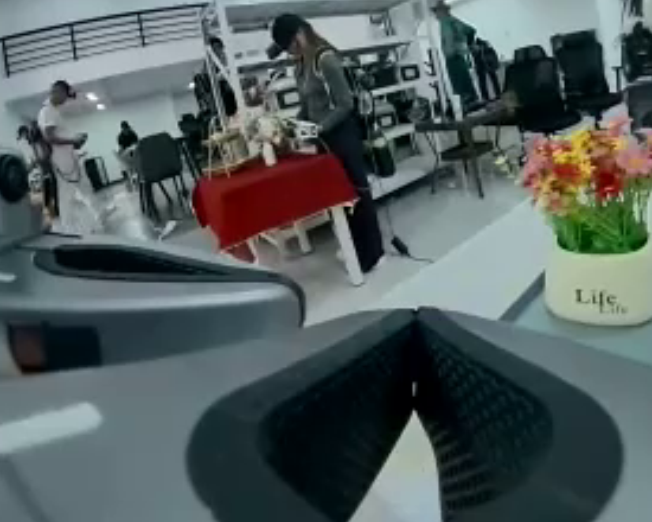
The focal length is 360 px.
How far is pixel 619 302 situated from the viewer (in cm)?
27.3

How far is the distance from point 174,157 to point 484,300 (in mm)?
3454

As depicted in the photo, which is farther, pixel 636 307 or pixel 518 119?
pixel 518 119

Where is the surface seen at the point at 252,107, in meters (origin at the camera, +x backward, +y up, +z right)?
(-2.426, 1.043, -0.561)

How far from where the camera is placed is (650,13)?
1260 millimetres

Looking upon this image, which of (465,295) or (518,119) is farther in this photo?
(518,119)

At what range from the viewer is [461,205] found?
2617mm

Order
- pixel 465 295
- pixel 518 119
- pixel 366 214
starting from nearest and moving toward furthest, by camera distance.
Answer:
pixel 465 295
pixel 366 214
pixel 518 119

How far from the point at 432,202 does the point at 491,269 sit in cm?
250.5

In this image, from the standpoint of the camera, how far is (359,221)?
2027 mm

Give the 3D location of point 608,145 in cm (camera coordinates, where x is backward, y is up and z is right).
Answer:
(-25.1, 9.1, 25.7)

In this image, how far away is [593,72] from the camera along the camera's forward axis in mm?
2558

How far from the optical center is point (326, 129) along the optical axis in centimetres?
178.9

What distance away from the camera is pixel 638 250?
0.838 ft

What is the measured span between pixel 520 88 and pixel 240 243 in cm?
293.6

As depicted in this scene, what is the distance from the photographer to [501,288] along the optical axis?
1.381 ft

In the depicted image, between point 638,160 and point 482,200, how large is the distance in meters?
2.560

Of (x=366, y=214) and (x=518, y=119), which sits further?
(x=518, y=119)

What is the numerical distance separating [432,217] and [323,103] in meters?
1.249

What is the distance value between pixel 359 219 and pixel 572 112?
2351 millimetres

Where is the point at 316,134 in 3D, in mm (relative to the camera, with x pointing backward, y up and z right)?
(-1808, 647, -67)

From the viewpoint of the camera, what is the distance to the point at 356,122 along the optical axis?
74.13 inches

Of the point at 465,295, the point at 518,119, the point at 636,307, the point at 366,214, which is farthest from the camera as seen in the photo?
the point at 518,119
